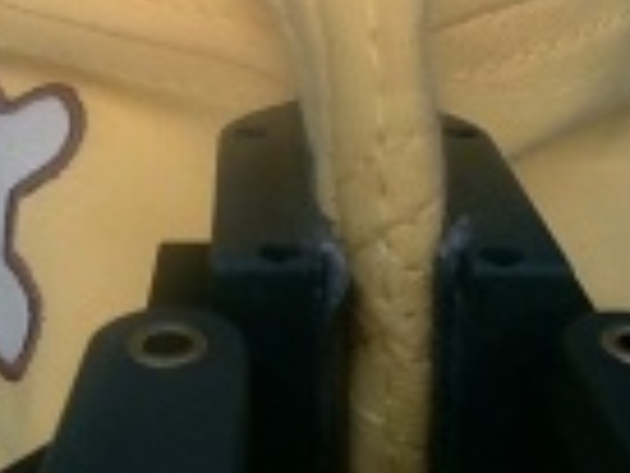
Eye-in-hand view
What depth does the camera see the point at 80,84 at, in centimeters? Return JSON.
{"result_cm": 13.1}
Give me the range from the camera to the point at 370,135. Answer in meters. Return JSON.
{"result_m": 0.086}
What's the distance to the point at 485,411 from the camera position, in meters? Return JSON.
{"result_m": 0.082}
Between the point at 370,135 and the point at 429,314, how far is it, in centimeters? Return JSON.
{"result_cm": 1.6}
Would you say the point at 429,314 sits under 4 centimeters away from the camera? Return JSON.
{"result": false}
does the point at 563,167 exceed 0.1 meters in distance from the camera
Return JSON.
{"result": true}
